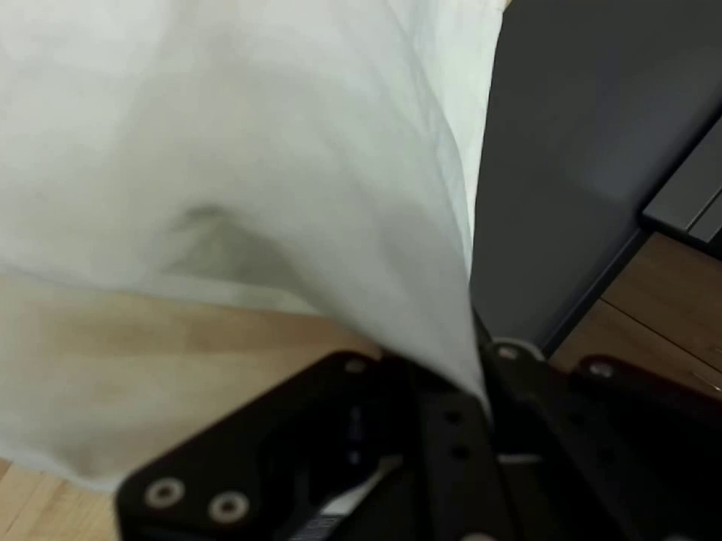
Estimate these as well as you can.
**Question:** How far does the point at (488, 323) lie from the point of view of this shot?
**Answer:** Its depth is about 77.6 in.

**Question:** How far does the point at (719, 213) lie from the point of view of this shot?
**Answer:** Its depth is about 77.6 in.

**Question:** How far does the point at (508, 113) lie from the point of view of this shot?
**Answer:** Its depth is about 60.9 in.

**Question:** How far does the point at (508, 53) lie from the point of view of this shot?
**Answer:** Its depth is about 57.0 in.

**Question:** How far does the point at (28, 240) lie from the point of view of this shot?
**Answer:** Its depth is about 8.0 in.

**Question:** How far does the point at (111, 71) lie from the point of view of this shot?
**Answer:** Its depth is about 8.0 in.

